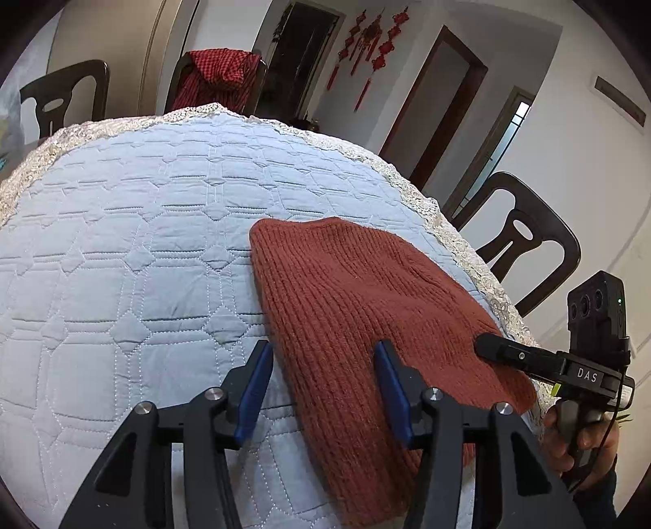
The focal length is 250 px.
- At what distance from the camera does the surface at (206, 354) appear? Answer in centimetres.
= 12.4
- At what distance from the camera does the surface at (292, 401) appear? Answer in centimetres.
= 12.5
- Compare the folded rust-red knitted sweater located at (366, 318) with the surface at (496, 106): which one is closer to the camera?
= folded rust-red knitted sweater located at (366, 318)
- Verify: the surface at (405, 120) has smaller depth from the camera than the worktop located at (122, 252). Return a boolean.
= False
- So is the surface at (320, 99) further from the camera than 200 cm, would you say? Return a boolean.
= True
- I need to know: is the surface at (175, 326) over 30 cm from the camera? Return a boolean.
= False
